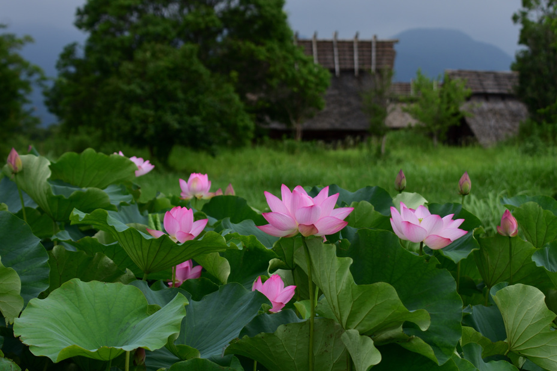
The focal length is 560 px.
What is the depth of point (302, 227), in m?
1.406
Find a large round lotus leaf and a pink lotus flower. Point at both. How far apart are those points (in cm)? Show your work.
Large round lotus leaf: pixel (96, 322), depth ≈ 141.1 cm
Pink lotus flower: pixel (304, 214), depth ≈ 140.3 cm
Gap across the image ≈ 59.4 cm
Depth gap = 141.1 - 140.3 = 0.8 cm
Distance = √(gap across the image² + depth gap²) = √(59.4² + 0.8²) = 59.4 cm
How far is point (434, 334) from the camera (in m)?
1.399
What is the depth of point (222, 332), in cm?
143.5
